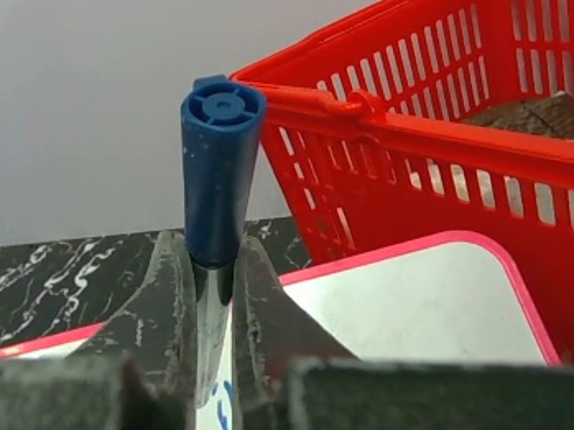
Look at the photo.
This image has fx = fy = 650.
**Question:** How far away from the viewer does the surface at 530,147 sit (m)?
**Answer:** about 0.277 metres

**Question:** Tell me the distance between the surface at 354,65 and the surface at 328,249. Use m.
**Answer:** about 0.151 metres

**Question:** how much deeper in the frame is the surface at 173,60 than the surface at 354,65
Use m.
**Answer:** about 0.171 metres

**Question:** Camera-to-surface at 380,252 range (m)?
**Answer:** about 0.321 metres

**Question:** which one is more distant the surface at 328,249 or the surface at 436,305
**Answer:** the surface at 328,249

